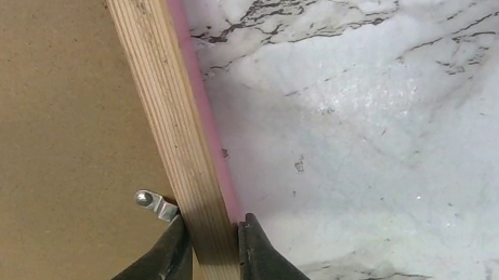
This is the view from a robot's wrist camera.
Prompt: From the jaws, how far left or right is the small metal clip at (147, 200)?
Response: left 2.7 centimetres

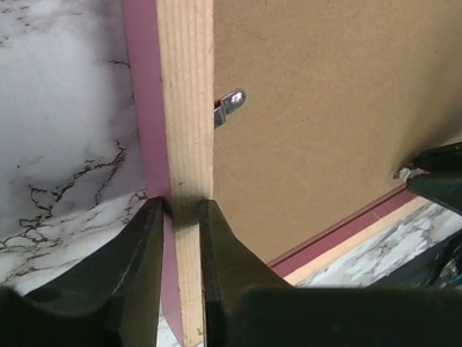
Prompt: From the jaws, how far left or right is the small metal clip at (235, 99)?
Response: right 1.8 centimetres

